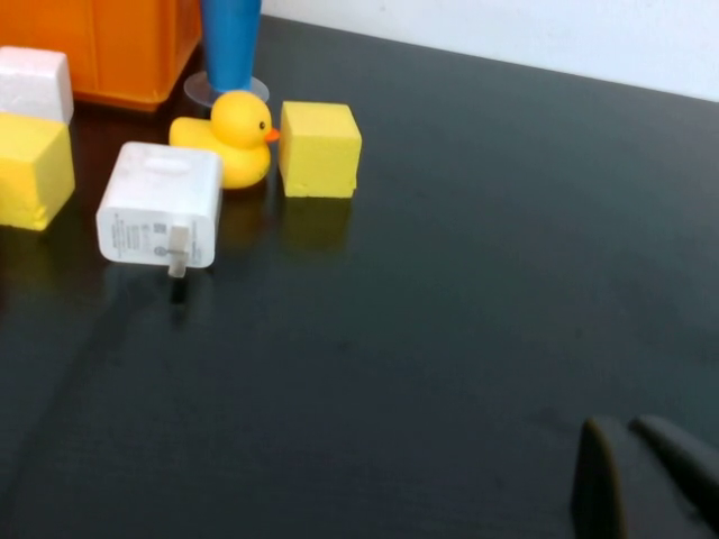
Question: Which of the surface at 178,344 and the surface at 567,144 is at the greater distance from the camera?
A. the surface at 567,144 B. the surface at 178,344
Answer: A.

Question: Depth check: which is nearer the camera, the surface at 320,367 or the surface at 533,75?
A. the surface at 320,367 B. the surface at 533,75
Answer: A.

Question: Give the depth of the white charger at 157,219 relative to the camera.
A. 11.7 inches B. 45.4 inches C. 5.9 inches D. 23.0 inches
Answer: A.

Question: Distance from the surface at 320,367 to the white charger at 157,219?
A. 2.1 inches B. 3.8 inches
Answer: B.

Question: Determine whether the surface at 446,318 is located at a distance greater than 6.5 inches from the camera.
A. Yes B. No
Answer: A.

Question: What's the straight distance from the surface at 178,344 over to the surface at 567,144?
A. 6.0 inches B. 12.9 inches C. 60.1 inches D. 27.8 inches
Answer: B.

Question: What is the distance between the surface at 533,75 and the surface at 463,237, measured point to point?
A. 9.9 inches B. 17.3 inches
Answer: A.

